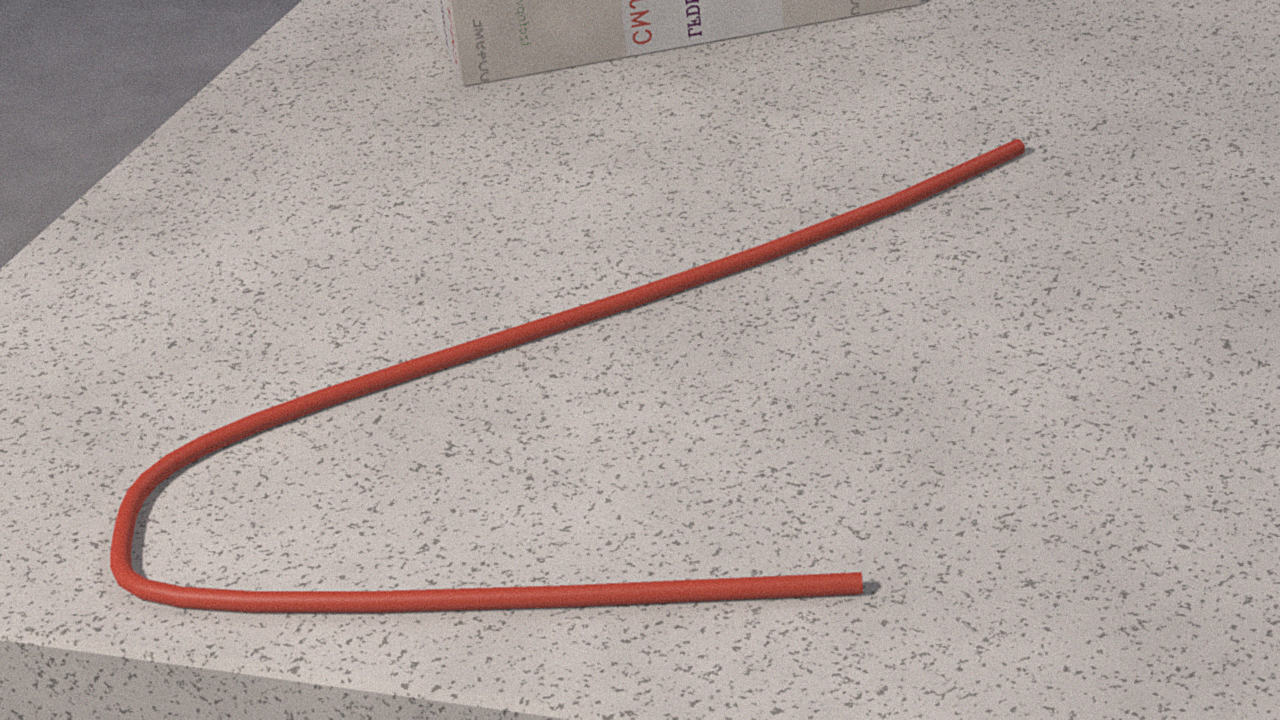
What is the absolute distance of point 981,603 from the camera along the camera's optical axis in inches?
22.43

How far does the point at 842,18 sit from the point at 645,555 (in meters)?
0.317

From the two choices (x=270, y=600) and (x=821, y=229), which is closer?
(x=270, y=600)

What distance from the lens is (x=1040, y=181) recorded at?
2.449 feet

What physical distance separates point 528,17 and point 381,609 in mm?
303

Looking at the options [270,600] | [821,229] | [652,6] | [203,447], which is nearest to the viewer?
[270,600]

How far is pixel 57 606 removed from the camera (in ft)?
1.977

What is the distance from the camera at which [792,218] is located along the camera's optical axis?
0.741m

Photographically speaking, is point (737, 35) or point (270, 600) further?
point (737, 35)

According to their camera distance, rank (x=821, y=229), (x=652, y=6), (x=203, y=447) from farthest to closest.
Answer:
(x=652, y=6) → (x=821, y=229) → (x=203, y=447)

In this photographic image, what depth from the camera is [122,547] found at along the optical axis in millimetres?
613

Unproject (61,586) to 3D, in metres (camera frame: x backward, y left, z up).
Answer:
(-0.610, 0.136, -0.053)

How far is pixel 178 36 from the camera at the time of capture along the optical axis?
9.129 ft

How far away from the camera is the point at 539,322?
27.20 inches

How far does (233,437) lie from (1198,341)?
24.6 cm

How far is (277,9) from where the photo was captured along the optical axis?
282.5cm

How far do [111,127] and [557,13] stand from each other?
1.821m

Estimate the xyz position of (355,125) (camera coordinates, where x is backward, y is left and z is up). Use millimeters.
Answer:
(-826, 91, 75)

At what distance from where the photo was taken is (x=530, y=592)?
1.908 feet

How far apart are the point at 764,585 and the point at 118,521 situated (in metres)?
0.161

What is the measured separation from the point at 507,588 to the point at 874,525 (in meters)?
0.087

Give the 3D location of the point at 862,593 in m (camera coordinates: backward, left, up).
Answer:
(-0.576, -0.049, -0.052)

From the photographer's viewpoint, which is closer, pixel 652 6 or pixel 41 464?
pixel 41 464
